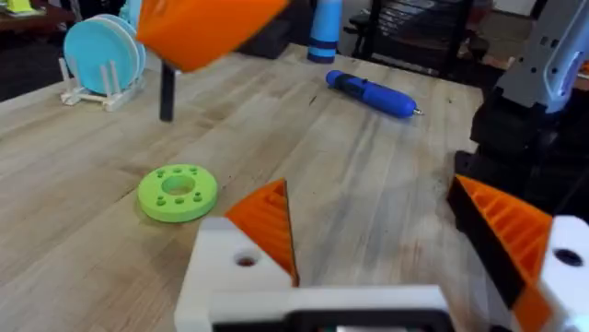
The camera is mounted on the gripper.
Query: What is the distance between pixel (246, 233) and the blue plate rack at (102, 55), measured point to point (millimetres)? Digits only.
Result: 558
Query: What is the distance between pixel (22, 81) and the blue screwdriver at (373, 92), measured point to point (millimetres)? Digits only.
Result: 2854
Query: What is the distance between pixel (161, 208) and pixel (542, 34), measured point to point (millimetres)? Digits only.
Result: 444
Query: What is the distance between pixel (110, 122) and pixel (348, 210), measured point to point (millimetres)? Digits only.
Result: 391
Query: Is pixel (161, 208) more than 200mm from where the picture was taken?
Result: yes
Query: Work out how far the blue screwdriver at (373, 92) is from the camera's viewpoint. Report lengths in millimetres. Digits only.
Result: 669
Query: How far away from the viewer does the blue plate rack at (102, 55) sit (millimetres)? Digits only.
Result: 551
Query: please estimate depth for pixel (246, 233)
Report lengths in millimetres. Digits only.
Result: 127
